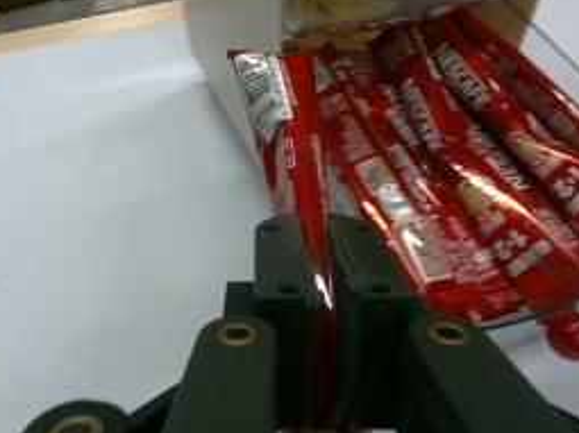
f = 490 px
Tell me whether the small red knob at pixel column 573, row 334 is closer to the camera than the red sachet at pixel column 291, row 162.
No
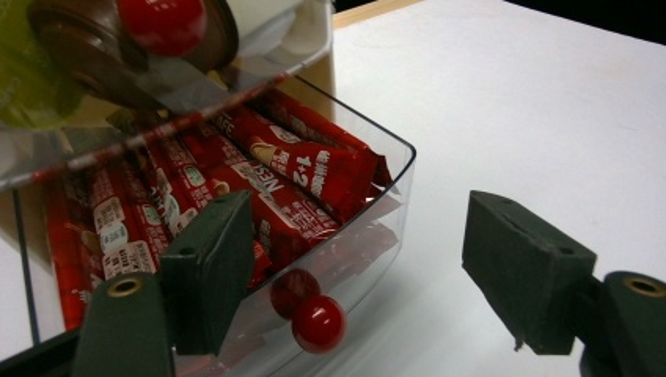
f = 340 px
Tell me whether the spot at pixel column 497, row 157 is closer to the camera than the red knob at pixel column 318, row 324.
No
